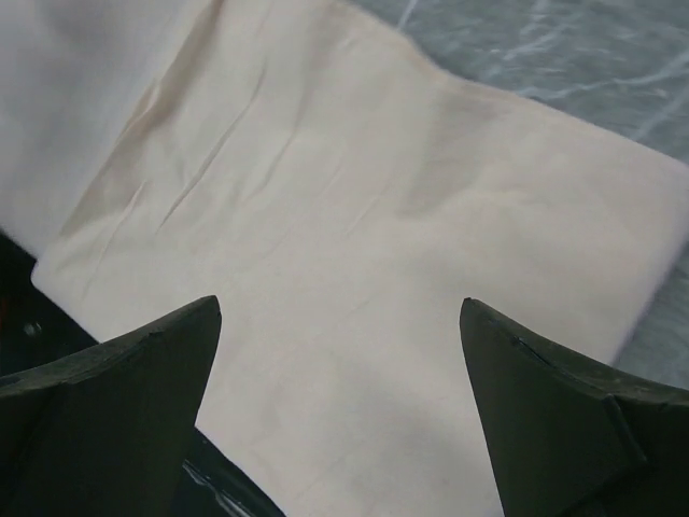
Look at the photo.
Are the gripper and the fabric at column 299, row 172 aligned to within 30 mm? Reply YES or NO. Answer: NO.
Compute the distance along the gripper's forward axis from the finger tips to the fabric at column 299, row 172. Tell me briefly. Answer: 159 mm forward.
